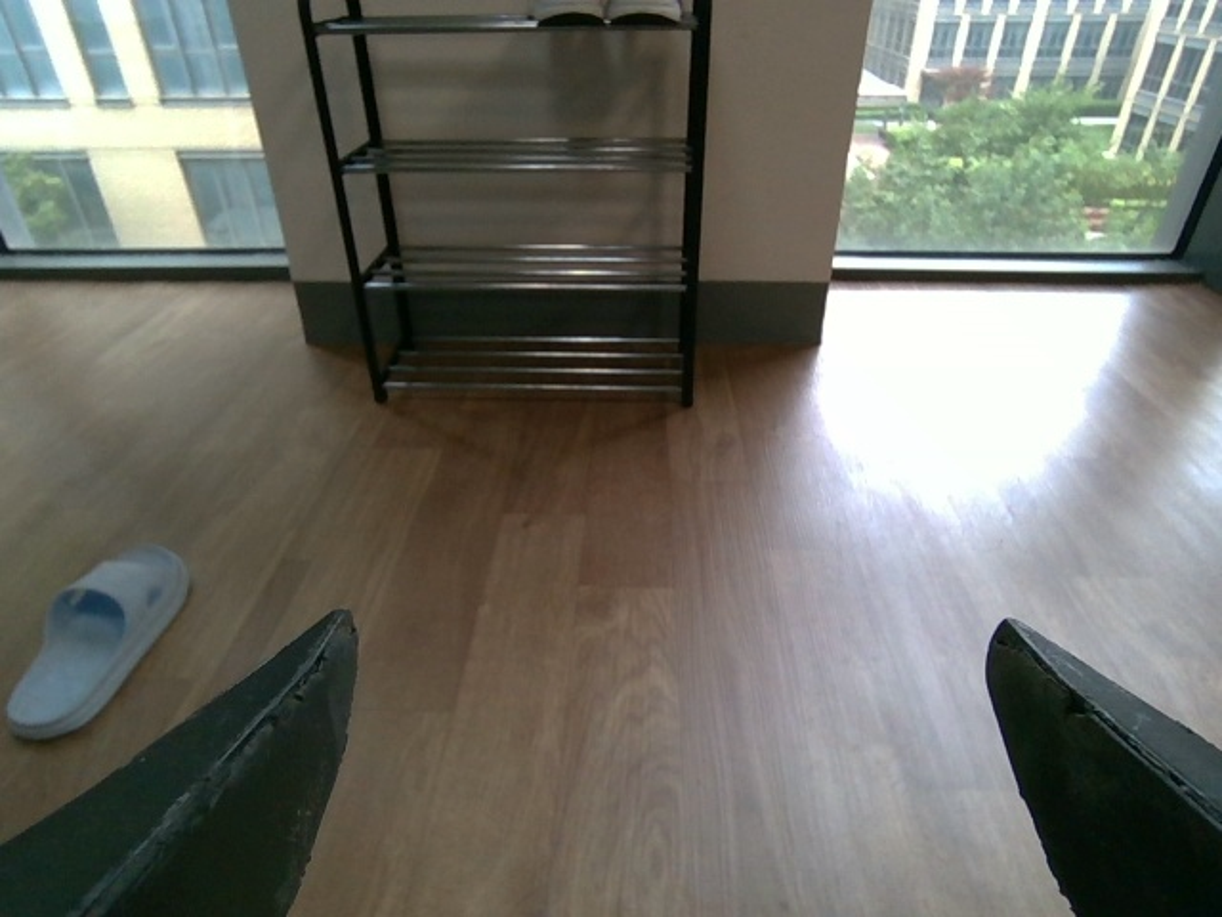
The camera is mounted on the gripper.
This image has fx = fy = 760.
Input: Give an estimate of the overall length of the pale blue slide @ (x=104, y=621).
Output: close to 225 mm
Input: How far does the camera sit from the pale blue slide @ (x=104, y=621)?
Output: Depth: 775 mm.
